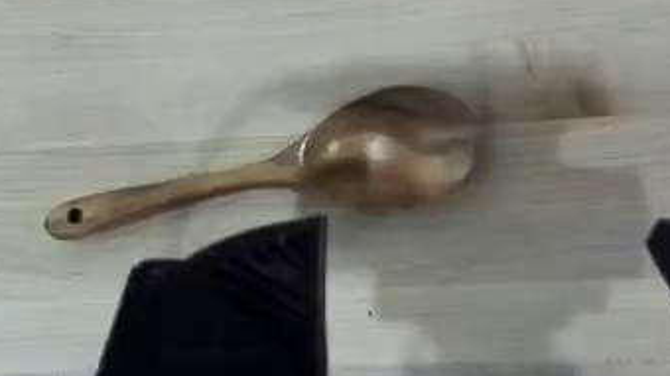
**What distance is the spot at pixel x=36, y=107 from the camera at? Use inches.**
About 17.2 inches.

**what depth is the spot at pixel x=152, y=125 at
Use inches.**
That's 17.0 inches.

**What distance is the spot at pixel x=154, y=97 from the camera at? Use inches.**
16.9 inches or so.

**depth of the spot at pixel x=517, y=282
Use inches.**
About 16.2 inches.

